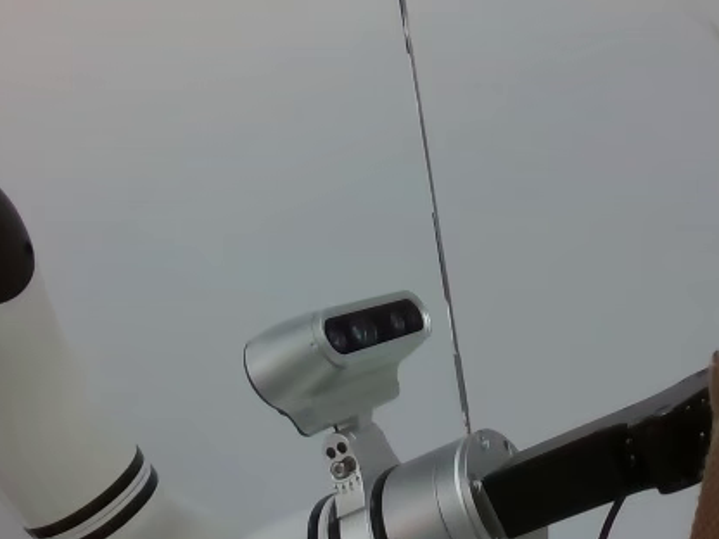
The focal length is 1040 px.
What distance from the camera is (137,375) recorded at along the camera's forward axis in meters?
0.792

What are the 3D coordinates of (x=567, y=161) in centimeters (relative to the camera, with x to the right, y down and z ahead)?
(16.0, -8.3, 80.0)

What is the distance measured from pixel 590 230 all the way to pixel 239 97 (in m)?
0.284

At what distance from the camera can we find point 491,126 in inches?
31.45

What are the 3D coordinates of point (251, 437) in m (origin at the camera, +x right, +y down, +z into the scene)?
(-0.082, 0.128, 0.796)

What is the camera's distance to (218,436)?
0.796 metres

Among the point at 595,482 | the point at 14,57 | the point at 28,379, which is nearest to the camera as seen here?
the point at 595,482

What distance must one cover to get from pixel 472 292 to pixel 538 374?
81 millimetres

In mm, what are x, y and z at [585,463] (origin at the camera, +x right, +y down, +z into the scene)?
(89, 77, 409)

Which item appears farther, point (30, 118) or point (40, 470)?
point (30, 118)

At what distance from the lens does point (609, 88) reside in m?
0.801

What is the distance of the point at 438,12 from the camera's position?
0.797 meters

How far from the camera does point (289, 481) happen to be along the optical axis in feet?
2.618

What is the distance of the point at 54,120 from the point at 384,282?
10.55 inches

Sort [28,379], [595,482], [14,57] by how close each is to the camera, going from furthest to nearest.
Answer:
[14,57]
[28,379]
[595,482]

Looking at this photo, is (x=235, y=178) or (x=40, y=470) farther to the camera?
(x=235, y=178)

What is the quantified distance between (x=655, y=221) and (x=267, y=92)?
31.2 centimetres

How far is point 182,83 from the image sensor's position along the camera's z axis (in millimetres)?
790

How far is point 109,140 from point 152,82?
54mm

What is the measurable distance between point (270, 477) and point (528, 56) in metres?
0.376

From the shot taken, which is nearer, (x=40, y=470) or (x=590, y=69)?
(x=40, y=470)

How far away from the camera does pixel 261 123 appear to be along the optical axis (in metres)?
0.792

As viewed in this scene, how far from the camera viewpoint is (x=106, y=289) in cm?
78.9
